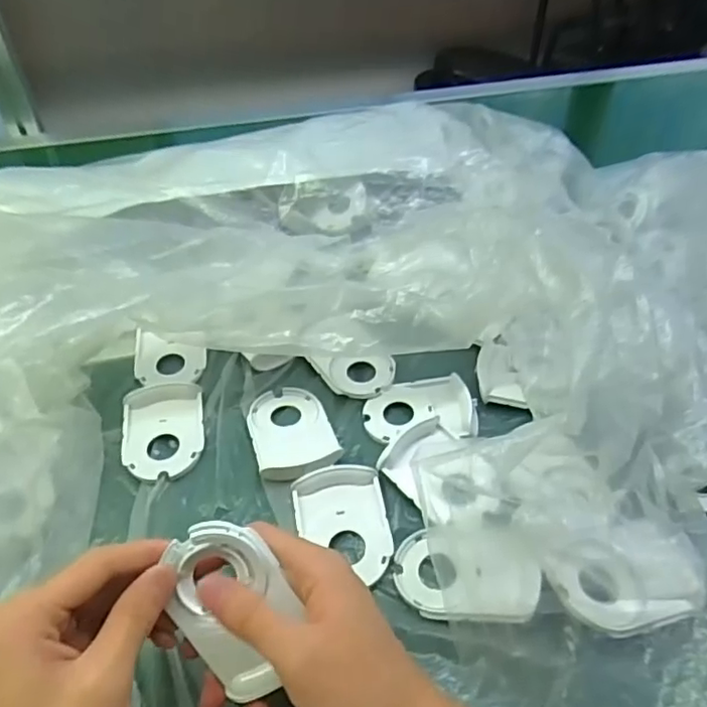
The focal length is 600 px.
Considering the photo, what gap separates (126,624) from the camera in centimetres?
26.3

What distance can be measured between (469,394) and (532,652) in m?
0.185

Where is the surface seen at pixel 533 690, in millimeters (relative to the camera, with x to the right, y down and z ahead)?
(93, 175, 311)

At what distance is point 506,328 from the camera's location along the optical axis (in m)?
0.488

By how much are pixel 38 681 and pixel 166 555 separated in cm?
7.1

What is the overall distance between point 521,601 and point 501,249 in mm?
230

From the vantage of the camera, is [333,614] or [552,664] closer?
[333,614]

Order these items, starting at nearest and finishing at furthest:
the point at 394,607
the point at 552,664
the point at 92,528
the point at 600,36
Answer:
the point at 552,664
the point at 394,607
the point at 92,528
the point at 600,36

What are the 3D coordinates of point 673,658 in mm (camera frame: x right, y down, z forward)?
(164, 157, 308)

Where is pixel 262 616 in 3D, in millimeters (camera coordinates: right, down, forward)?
(-40, 116, 263)

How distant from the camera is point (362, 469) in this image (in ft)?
1.342

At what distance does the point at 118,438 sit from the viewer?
1.454ft

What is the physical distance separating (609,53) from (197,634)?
1.856 meters

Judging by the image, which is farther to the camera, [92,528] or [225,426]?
[225,426]

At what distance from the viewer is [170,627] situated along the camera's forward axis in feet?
0.971

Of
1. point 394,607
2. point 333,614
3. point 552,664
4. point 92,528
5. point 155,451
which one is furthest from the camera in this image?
point 155,451

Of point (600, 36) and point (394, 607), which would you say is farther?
point (600, 36)

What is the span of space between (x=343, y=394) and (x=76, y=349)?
197mm

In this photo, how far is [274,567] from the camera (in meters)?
0.291

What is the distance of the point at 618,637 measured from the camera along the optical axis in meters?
0.321

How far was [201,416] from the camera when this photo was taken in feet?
1.484

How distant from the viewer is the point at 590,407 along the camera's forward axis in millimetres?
326

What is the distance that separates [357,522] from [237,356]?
0.185 m
